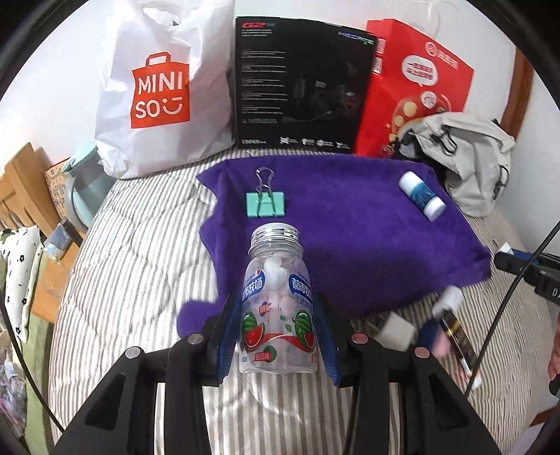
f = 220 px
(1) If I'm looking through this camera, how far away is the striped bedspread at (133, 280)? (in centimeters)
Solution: About 19.3 centimeters
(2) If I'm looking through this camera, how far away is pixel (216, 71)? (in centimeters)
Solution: About 20.9 centimeters
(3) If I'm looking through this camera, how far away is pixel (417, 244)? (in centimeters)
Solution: About 23.1 centimeters
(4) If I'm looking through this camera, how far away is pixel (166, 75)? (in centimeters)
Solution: About 17.5 centimeters
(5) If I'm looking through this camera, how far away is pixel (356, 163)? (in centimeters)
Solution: About 28.5 centimeters
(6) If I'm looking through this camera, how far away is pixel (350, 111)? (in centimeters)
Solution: About 29.3 centimeters
